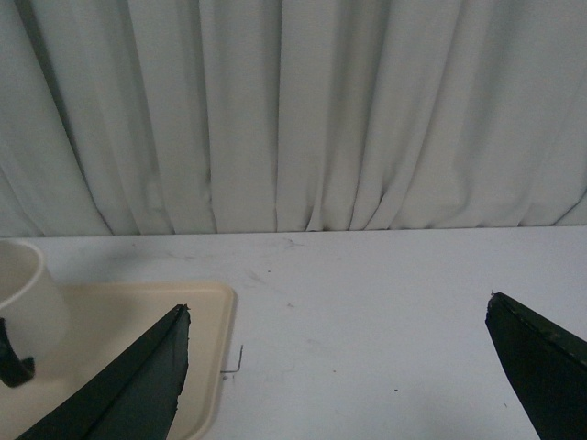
**Ignoring left-right and up-down, how far ahead of the fingers along the tool axis is the handle (centimetres)? Tell me briefly.**
Around 10.9 centimeters forward.

**left or right to line up w/ the handle? Tell me briefly.**
Should be left.

**From what the wrist cam shows, up or down to be dead-on the handle? Answer in a sentence.**
Camera frame says down.

